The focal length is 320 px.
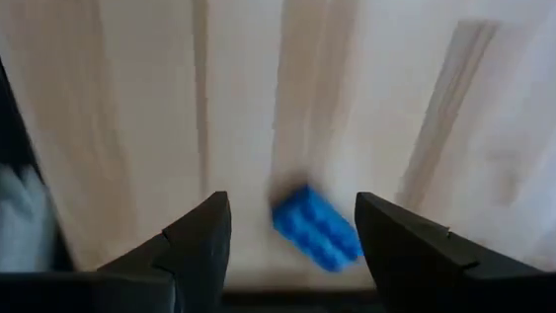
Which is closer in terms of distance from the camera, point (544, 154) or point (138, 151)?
point (138, 151)

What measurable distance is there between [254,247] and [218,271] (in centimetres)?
15.9

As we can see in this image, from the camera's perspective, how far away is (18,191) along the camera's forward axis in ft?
0.649

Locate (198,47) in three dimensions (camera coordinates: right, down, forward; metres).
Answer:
(-0.040, -0.056, 0.162)

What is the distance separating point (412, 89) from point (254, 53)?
0.092 metres

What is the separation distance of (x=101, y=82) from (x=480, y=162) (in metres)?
0.238

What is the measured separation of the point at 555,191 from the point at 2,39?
1.169 feet

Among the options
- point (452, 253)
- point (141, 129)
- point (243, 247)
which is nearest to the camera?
point (452, 253)

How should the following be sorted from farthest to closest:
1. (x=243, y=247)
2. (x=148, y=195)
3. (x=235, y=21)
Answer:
1. (x=243, y=247)
2. (x=148, y=195)
3. (x=235, y=21)

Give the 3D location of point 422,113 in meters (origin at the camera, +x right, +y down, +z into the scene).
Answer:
(0.086, -0.026, 0.193)

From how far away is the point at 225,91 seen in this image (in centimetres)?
17.5

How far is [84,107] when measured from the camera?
0.567 ft

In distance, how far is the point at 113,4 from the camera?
147 mm

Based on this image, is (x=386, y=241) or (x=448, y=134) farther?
(x=448, y=134)

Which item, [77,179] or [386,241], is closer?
[386,241]

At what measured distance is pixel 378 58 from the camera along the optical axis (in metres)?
0.173

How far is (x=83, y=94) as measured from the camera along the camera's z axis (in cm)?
16.9

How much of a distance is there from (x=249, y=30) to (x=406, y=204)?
0.529 ft

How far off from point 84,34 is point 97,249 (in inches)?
6.05

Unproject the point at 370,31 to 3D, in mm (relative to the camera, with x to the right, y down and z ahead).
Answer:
(47, -64, 165)

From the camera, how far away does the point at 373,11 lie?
16.0 centimetres

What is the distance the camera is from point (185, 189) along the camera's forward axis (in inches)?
8.20

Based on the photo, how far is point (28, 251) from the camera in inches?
8.31
